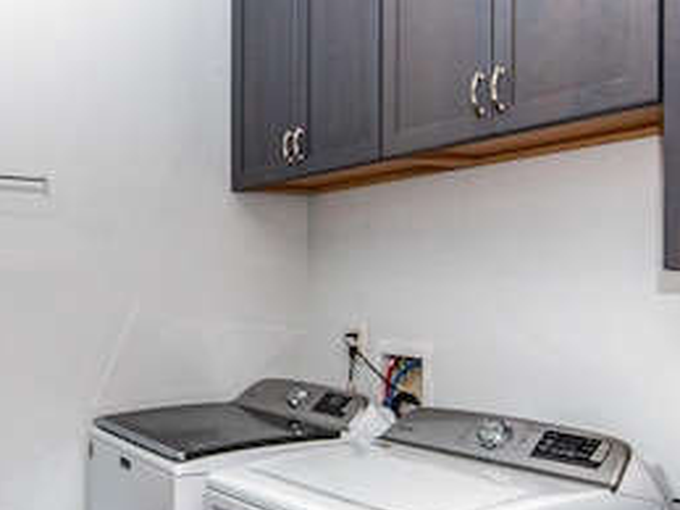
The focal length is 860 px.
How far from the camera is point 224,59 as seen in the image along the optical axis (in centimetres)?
289

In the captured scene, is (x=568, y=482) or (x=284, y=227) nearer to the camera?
(x=568, y=482)

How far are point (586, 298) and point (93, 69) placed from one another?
5.09 feet

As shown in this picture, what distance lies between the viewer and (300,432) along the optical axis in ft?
7.70

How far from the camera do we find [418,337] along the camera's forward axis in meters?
2.58

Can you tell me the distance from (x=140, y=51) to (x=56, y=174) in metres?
0.49

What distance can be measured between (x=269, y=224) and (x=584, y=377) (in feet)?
3.98

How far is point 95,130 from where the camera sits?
2.60 m

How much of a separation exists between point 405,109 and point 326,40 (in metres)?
0.40

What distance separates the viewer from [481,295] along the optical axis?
2.40 metres

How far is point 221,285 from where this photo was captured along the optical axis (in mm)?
2848

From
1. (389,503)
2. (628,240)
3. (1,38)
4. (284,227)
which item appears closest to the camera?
(389,503)

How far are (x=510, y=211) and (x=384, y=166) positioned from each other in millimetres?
339

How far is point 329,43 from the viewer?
242 centimetres

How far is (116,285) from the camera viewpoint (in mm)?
2624

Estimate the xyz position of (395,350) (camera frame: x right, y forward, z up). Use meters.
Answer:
(0.15, 2.65, -0.29)

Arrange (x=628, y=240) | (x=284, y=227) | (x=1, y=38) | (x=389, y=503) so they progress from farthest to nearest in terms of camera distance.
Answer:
(x=284, y=227)
(x=1, y=38)
(x=628, y=240)
(x=389, y=503)

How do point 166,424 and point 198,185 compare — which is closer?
point 166,424

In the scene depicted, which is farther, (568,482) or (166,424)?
(166,424)

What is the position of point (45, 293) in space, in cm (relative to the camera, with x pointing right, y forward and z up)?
(-88, 248, -11)

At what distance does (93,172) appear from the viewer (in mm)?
2592

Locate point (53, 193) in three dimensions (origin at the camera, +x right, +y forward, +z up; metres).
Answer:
(-0.86, 2.51, 0.19)

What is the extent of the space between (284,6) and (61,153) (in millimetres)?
791
